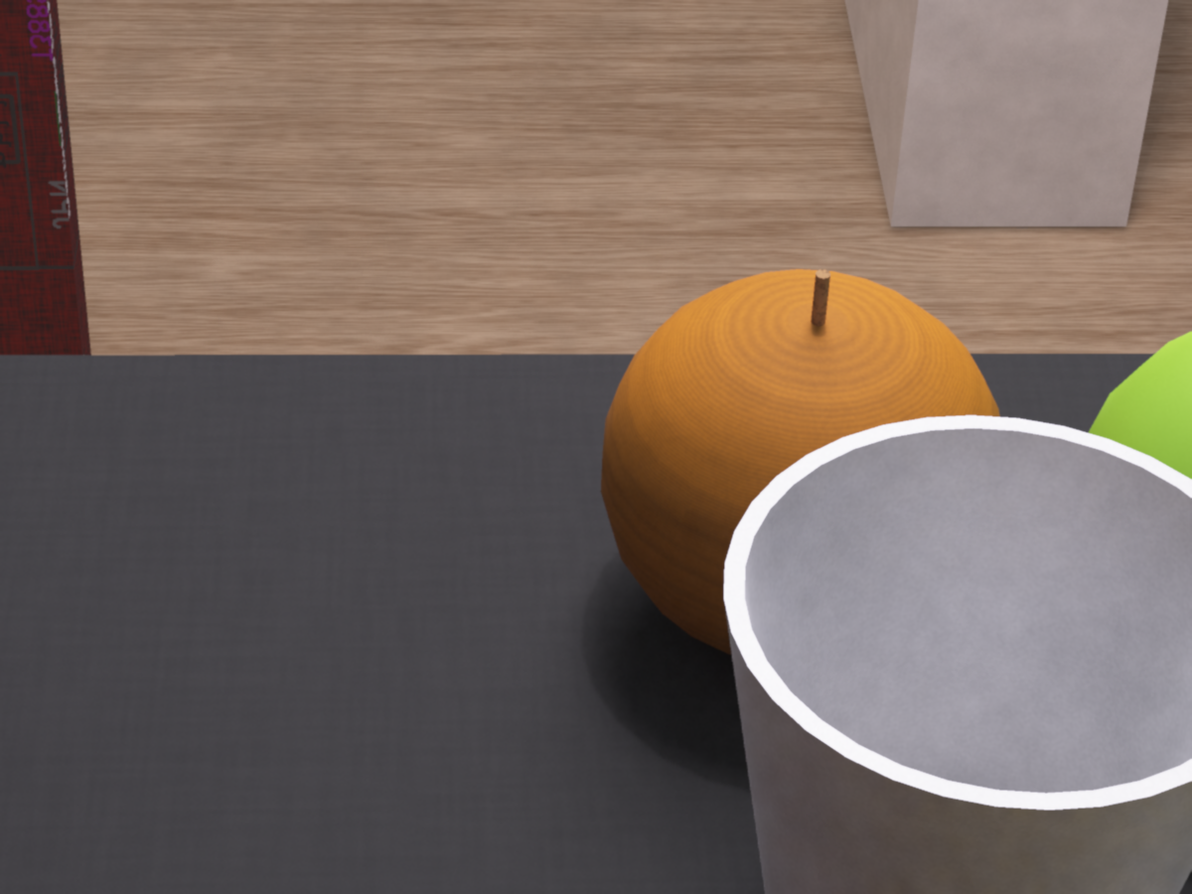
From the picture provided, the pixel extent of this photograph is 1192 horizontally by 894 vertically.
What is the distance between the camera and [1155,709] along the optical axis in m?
0.474

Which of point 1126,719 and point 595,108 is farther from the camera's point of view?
point 595,108

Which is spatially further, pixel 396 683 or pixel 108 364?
pixel 108 364

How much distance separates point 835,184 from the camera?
2.021 m

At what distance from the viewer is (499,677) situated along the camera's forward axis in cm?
53.2

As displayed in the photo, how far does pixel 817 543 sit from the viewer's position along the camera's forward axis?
18.41 inches

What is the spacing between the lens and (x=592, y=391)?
1.948ft

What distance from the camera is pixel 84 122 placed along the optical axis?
204.5 cm

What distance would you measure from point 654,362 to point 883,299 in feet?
0.135

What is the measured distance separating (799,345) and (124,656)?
0.134 m

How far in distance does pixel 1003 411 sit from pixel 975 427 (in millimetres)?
126

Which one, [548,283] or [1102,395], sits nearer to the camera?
[1102,395]

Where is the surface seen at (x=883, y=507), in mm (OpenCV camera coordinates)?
(46, 10, 473)

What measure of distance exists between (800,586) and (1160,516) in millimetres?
57

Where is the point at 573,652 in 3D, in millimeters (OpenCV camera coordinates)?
(-4, 37, 537)

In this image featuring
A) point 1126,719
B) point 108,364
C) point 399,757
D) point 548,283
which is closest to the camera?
point 1126,719

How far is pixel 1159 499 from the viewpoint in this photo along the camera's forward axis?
463 millimetres

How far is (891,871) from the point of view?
0.428 m

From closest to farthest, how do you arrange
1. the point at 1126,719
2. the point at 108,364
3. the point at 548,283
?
the point at 1126,719, the point at 108,364, the point at 548,283

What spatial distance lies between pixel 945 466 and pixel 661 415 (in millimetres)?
56

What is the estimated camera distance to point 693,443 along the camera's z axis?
0.499m

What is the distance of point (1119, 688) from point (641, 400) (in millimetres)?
95

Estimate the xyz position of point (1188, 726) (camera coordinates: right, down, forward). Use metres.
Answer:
(0.093, 0.044, 0.465)
